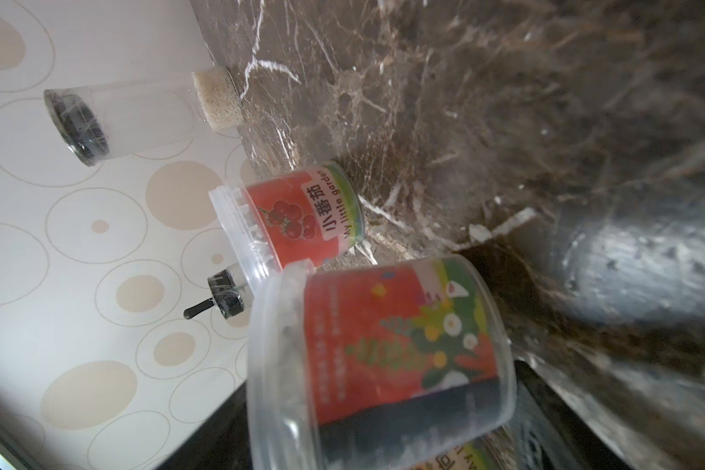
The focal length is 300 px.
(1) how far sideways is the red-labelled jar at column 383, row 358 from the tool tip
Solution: 0.3 cm to the left.
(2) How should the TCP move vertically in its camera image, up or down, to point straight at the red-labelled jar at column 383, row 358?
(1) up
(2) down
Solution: 1
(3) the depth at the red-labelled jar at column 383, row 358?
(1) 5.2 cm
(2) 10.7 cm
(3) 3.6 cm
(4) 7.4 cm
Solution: 4
